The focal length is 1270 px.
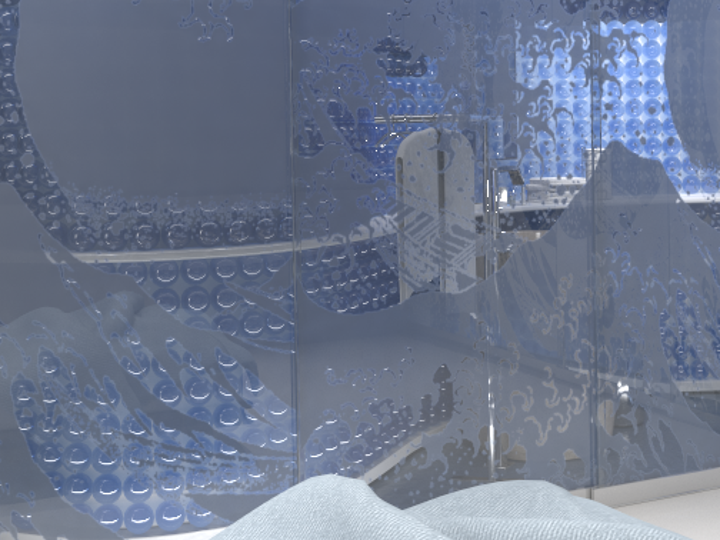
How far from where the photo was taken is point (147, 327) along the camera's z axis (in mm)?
3594

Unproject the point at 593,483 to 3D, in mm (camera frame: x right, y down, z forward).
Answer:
(777, 706, 4264)

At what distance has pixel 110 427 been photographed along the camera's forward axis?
3579 mm

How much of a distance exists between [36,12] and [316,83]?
0.82 m

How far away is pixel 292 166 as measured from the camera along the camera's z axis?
3.71 metres

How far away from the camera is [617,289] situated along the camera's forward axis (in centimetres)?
421

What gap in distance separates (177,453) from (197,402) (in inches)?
6.0

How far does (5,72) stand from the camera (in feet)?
11.0

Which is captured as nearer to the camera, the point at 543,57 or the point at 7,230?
the point at 7,230

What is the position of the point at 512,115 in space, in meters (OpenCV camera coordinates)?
(0.49, -0.49, 4.00)

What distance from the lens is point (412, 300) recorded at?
3914mm

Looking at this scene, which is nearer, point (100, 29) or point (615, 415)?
point (100, 29)

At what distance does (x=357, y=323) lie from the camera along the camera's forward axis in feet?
12.6

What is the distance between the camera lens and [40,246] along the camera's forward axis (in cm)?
345

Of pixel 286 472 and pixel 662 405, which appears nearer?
pixel 286 472

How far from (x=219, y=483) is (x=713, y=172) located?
1.98 metres

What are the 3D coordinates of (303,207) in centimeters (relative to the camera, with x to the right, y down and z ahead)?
(-17, -18, 373)

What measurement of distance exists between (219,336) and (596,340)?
4.23ft

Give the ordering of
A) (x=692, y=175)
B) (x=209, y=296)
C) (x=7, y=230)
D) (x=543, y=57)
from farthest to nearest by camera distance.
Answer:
(x=692, y=175) → (x=543, y=57) → (x=209, y=296) → (x=7, y=230)

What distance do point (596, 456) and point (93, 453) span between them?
1.66 metres

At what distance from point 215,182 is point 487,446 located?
1.23 m

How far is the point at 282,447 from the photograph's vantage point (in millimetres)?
3804

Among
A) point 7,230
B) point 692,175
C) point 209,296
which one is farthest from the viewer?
point 692,175
